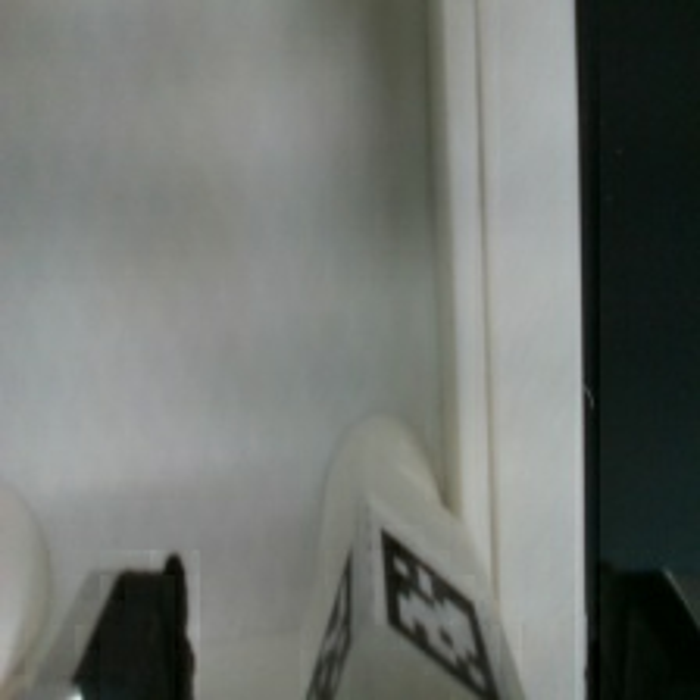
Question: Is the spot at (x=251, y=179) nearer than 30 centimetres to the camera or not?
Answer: yes

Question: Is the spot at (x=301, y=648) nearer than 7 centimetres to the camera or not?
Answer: no

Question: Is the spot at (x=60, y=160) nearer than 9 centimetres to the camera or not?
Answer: no

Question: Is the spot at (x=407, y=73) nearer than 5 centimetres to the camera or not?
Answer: no

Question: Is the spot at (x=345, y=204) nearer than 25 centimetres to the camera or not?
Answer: yes

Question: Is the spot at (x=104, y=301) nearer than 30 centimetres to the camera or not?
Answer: yes

